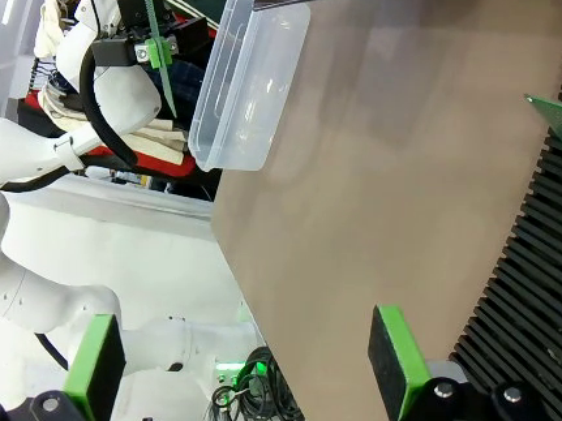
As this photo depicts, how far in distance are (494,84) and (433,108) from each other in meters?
0.077

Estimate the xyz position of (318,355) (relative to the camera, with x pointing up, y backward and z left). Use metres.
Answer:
(-0.166, -0.526, -0.045)

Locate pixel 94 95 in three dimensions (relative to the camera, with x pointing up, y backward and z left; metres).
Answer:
(0.144, -0.551, 0.234)

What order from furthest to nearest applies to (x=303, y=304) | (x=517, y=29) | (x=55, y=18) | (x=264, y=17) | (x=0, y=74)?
(x=0, y=74), (x=55, y=18), (x=264, y=17), (x=303, y=304), (x=517, y=29)

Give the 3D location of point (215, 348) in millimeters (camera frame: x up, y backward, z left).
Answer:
(-290, -953, 132)

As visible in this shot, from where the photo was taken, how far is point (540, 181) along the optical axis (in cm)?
28.1

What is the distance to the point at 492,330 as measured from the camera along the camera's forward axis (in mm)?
296

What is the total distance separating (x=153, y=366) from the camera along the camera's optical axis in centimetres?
91.4

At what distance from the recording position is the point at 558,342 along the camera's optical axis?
244mm

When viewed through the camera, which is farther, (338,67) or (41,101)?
(41,101)

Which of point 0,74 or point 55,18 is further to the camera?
point 0,74

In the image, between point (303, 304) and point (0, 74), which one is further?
point (0, 74)

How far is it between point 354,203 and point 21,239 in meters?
1.726

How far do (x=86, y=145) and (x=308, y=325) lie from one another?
1.367 feet

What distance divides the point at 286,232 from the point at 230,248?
237 millimetres

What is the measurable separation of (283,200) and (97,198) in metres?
1.592

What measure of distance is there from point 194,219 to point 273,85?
5.090 ft

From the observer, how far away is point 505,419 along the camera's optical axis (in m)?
0.087

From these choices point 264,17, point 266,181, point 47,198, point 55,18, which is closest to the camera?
point 264,17

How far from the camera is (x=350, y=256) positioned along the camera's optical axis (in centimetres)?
50.9

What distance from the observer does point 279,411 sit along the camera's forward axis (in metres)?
0.823

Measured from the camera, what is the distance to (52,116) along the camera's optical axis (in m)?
1.769

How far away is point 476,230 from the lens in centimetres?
34.8
